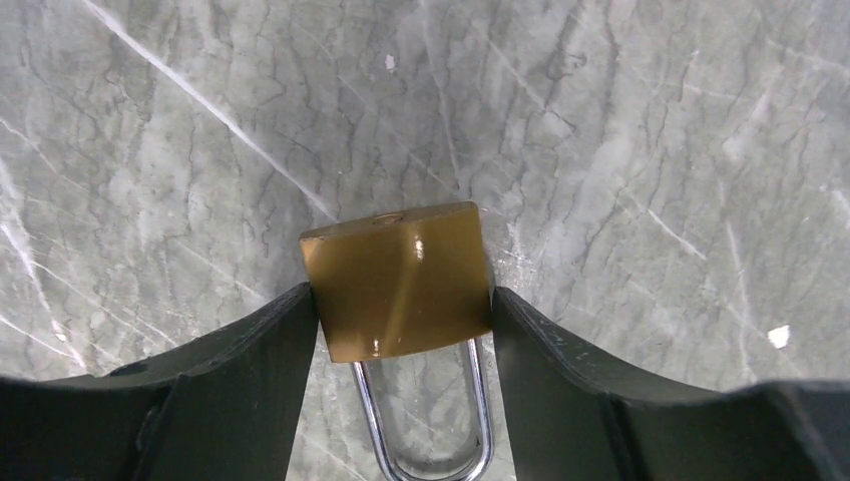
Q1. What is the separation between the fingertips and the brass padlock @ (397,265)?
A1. 21 millimetres.

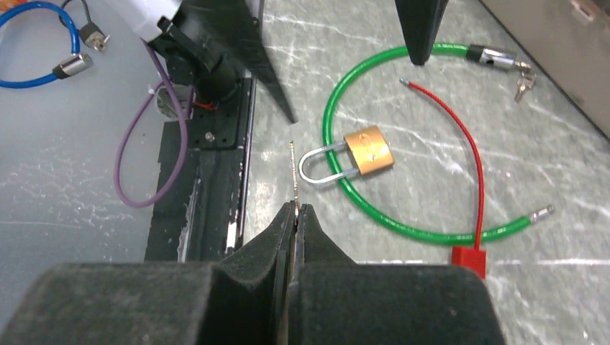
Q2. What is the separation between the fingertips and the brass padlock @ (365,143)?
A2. 256 millimetres.

